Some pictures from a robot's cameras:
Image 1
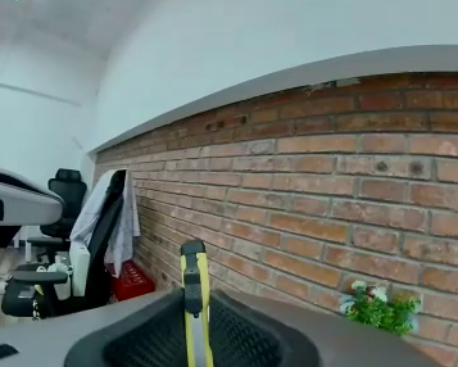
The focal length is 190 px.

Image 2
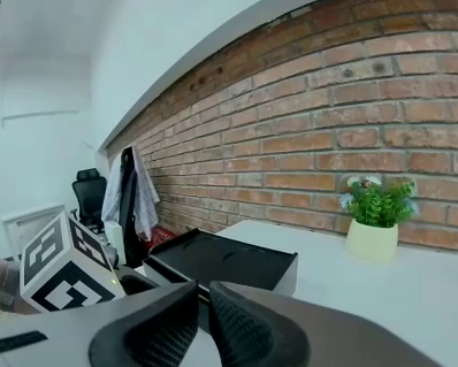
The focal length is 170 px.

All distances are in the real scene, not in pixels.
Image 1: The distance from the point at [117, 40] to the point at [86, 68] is 66.2 cm.
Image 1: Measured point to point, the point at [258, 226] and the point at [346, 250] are 27.8 cm apart.
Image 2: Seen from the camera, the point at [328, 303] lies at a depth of 25.1 cm.
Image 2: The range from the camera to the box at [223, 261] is 28.4 cm.
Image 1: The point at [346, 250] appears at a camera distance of 46.3 cm.
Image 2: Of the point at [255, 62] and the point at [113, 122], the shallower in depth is the point at [255, 62].
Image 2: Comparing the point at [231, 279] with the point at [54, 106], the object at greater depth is the point at [54, 106].
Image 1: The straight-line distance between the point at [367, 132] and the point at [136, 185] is 132.9 cm.
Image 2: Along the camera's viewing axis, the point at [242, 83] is 62.9 cm out.
